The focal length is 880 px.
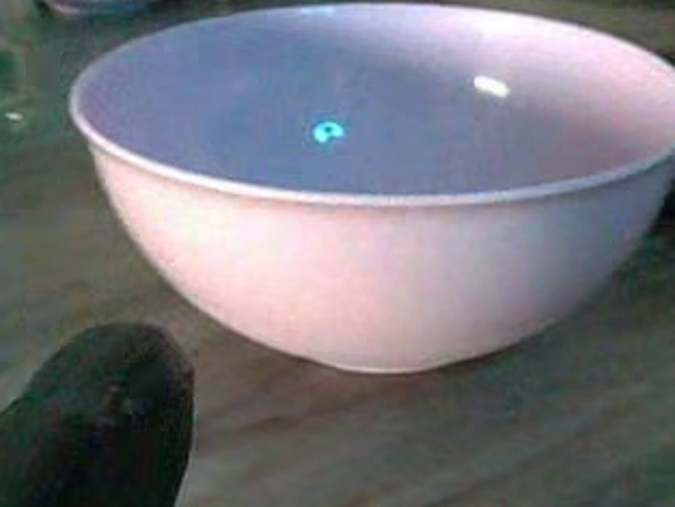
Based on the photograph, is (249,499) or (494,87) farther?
(494,87)

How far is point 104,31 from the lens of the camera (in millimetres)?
457

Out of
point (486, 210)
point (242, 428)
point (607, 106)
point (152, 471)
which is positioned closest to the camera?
point (152, 471)

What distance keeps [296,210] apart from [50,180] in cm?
17.5

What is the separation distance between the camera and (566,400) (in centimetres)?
18.5

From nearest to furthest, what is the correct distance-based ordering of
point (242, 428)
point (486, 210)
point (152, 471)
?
point (152, 471)
point (486, 210)
point (242, 428)

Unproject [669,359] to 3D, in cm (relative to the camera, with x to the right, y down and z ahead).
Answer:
(7.9, 2.5, 19.8)

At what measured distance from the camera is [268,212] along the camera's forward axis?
153 mm

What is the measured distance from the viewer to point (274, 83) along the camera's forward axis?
26.4 cm

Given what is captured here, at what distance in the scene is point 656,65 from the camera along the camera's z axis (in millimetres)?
216

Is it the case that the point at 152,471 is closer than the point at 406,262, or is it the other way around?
the point at 152,471

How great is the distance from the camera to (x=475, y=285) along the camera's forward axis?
0.161 metres

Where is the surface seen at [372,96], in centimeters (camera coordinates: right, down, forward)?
(1.1, -4.7, 27.0)

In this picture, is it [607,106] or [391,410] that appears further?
[607,106]

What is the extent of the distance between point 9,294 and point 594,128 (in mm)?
161

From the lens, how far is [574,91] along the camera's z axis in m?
0.240

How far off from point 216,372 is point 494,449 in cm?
6.7

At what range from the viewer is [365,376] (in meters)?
0.196

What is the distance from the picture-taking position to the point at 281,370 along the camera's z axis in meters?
0.200

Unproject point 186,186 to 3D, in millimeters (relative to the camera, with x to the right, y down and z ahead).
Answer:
(-26, -11, 158)

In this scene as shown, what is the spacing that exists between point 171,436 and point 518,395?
111 millimetres

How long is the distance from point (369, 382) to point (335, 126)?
0.100m

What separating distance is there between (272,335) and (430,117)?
0.112 metres
